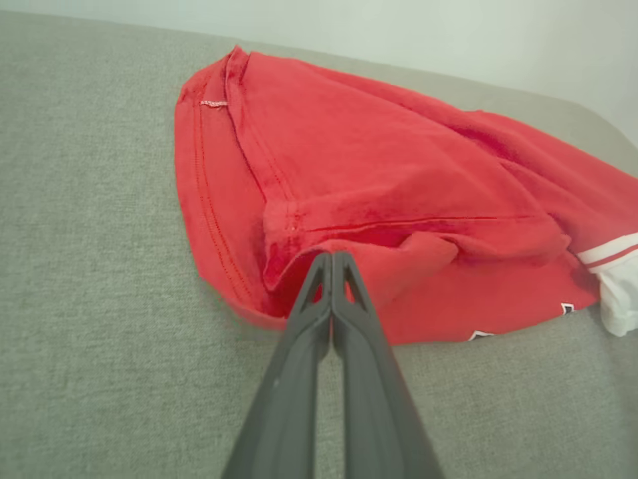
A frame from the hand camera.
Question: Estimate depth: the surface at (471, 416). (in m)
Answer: about 0.177 metres

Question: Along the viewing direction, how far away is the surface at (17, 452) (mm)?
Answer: about 121 millimetres

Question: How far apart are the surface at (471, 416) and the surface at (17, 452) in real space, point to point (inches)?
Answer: about 8.6 inches

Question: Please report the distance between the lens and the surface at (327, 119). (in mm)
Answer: about 234 millimetres

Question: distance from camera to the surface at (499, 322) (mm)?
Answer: about 208 millimetres

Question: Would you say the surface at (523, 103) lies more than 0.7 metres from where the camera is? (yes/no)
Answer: no

